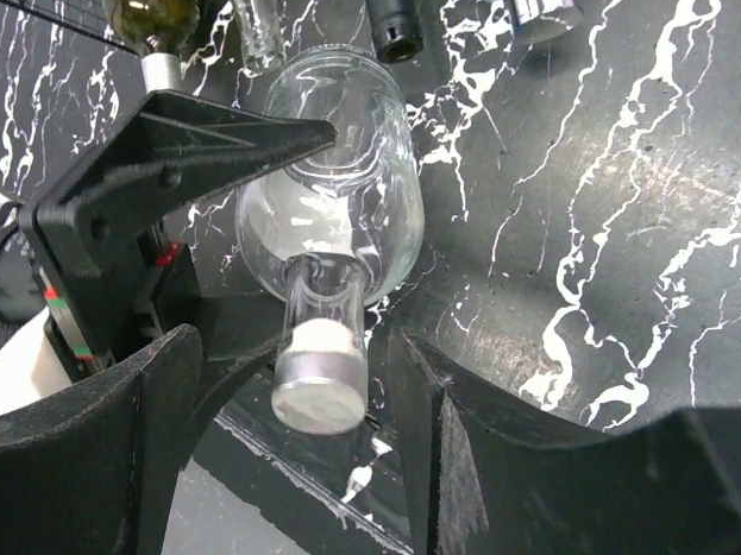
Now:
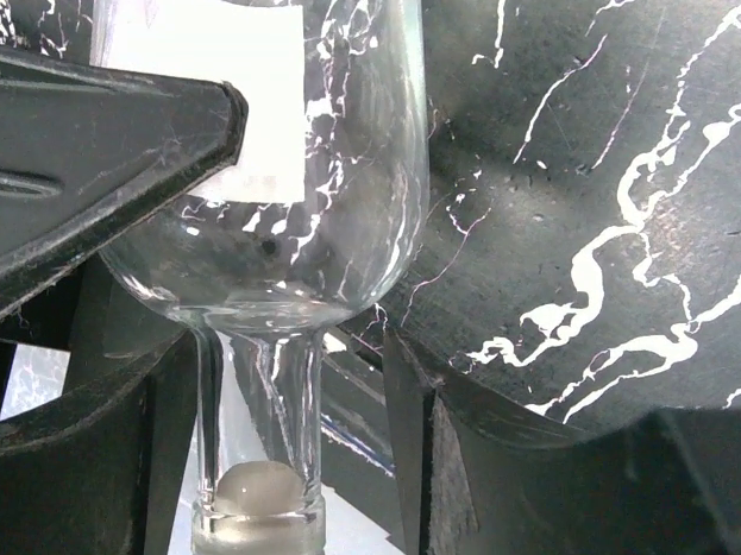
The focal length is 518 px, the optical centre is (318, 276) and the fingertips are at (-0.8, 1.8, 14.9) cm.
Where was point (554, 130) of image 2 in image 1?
[508, 251]
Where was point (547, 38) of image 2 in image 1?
[491, 202]
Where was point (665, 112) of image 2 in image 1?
[568, 231]
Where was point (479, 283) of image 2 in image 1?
[485, 364]
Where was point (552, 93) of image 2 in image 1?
[501, 231]
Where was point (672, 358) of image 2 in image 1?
[635, 403]
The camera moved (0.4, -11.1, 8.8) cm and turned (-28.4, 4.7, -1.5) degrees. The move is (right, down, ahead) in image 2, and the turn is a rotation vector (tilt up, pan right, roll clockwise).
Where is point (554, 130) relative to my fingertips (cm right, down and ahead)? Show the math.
Match in image 1: (508, 251)
Lens distortion: small
Corrected for the turn = (508, 251) rotated by (28.4, -4.7, 1.5) degrees = (491, -26)
Parallax in y = -26 − 130 = -156 px
Pixels from centre = -26 − 276 = -302 px
Depth = (focal length × move down − pixels from centre × move ahead) ÷ parallax = (518 × (-11.1) − (-302) × 8.8) ÷ (-156) = (-5749.8 − (-2657.6)) ÷ (-156) = -3092.2 ÷ (-156) = 19.8 cm
Right of the camera = (x − centre x) × depth ÷ focal length = (554 − 318) × 19.8 ÷ 518 = 9.0 cm
Down from the camera = (y − centre y) × depth ÷ focal length = (130 − 276) × 19.8 ÷ 518 = -5.6 cm
From the fingertips = (right, down, depth) − fingertips = (9.0, -5.6, 19.8) − (-0.8, 1.8, 14.9) = (9.8, -7.4, 4.9) cm
Is that point where the fingertips would close? no
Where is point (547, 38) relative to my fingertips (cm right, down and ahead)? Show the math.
Match in image 1: (491, 202)
Lens distortion: small
Corrected for the turn = (491, 202) rotated by (28.4, -4.7, 1.5) degrees = (483, -95)
Parallax in y = -95 − 38 = -133 px
Pixels from centre = -95 − 276 = -371 px
Depth = (focal length × move down − pixels from centre × move ahead) ÷ parallax = (518 × (-11.1) − (-371) × 8.8) ÷ (-133) = (-5749.8 − (-3264.8)) ÷ (-133) = -2485 ÷ (-133) = 18.7 cm
Right of the camera ≈ 8.4 cm
Down from the camera ≈ -8.7 cm
From the fingertips = (right, down, depth) − fingertips = (8.4, -8.7, 18.7) − (-0.8, 1.8, 14.9) = (9.2, -10.5, 3.8) cm
Is that point where the fingertips would close? no
